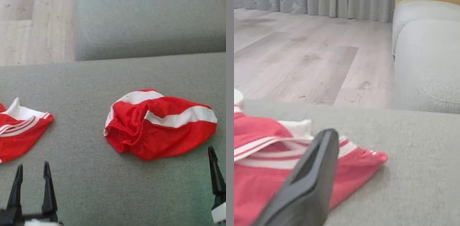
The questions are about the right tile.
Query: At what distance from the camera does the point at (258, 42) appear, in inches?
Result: 96
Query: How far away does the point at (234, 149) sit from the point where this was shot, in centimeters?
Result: 27
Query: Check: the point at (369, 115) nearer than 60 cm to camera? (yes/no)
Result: Yes
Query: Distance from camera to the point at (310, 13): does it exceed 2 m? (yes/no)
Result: Yes
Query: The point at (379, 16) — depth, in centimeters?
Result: 369
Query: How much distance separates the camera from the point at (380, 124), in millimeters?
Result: 426
